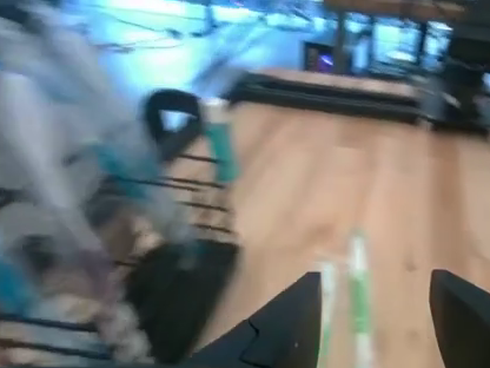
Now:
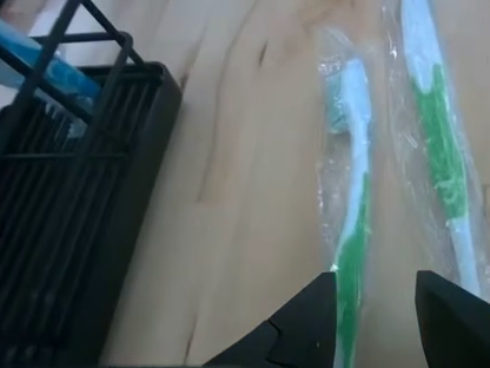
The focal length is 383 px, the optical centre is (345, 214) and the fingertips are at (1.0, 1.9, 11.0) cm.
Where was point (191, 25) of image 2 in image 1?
[250, 225]
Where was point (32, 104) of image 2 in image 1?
[164, 247]
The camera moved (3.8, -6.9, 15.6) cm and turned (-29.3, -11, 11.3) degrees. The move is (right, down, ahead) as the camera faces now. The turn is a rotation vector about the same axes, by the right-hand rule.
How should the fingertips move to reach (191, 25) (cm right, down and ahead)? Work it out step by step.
In image 1: (250, 225)
Lens distortion: small
Corrected for the turn = (250, 225) rotated by (29.3, 11, -11.3) degrees = (304, 31)
Parallax in x = 304 - 191 = 113 px
Pixels from centre = 304 - 345 = -41 px
Depth = (focal length * move right - pixels from centre * move ahead) / parallax = (383 * 3.8 - (-41) * 15.6) / 113 = (1455.4 - (-639.6)) / 113 = 2095 / 113 = 18.5 cm
Right of the camera: about -7.6 cm
Down from the camera: about -9.2 cm
Offset = (right, down, depth) - fingertips = (-7.6, -9.2, 18.5) - (1.0, 1.9, 11.0) = (-8.6, -11.1, 7.5) cm
Between the fingers? no
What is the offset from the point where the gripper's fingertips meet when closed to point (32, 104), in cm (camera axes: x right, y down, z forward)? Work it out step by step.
In image 1: (164, 247)
Lens distortion: small
Corrected for the turn = (164, 247) rotated by (29.3, 11, -11.3) degrees = (230, 76)
Parallax in x = 230 - 32 = 198 px
Pixels from centre = 230 - 345 = -115 px
Depth = (focal length * move right - pixels from centre * move ahead) / parallax = (383 * 3.8 - (-115) * 15.6) / 198 = (1455.4 - (-1794)) / 198 = 3249.4 / 198 = 16.4 cm
Right of the camera: about -13.6 cm
Down from the camera: about -4.8 cm
Offset = (right, down, depth) - fingertips = (-13.6, -4.8, 16.4) - (1.0, 1.9, 11.0) = (-14.6, -6.7, 5.4) cm
Between the fingers? no
